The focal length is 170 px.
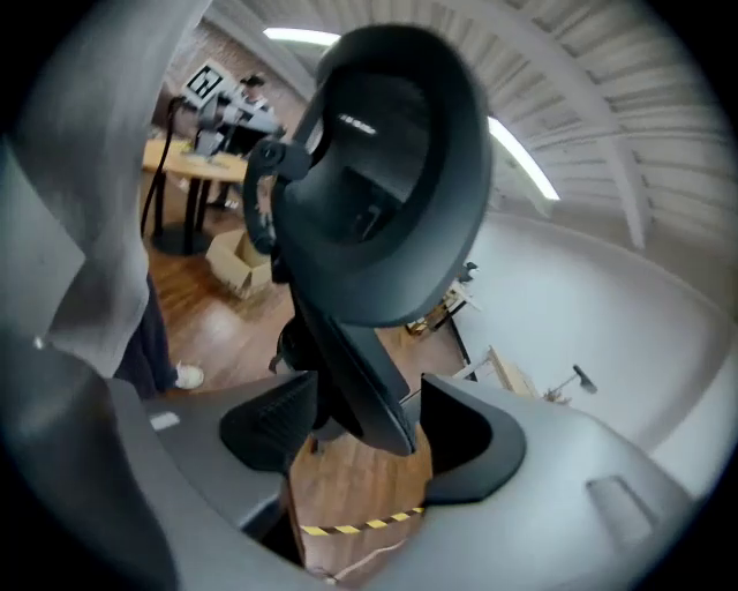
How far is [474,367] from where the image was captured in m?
1.274

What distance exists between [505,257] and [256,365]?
3.687 m

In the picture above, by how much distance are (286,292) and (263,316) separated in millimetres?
332

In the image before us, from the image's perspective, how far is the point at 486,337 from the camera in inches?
89.43

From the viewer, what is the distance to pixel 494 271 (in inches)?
108.69

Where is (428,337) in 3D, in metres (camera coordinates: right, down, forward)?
(0.787, 0.617, 2.236)

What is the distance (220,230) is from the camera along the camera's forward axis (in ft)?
4.505

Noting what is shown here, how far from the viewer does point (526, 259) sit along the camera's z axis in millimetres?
2187

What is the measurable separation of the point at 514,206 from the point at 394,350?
3896mm

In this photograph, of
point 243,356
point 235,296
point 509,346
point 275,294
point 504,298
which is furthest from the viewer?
point 504,298

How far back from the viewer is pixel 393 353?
160.3 cm

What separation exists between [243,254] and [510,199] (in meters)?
4.756

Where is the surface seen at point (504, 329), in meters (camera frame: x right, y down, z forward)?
(1.871, 0.526, 2.044)

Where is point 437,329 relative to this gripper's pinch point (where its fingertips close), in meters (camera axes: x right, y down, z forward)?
(1.076, 0.544, 2.507)

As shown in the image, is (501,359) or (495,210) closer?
(501,359)

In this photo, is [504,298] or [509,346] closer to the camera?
[509,346]

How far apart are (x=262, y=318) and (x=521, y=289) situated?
3.107 metres

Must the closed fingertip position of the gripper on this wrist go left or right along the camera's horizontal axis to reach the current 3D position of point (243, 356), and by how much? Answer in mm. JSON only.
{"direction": "left", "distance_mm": 685}

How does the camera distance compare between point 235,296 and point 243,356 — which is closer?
point 243,356

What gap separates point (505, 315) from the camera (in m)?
2.137

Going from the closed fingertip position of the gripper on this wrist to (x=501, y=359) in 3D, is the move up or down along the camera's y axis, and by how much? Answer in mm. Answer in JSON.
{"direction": "down", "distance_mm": 465}

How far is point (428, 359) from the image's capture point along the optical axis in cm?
186.9

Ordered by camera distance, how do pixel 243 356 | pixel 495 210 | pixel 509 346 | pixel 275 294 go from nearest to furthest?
pixel 243 356 < pixel 275 294 < pixel 509 346 < pixel 495 210

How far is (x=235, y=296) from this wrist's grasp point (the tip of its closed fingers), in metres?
1.285

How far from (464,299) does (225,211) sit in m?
3.170

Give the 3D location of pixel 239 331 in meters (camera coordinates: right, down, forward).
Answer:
(-0.774, 0.238, 0.880)

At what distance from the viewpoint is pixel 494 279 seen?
2675 millimetres
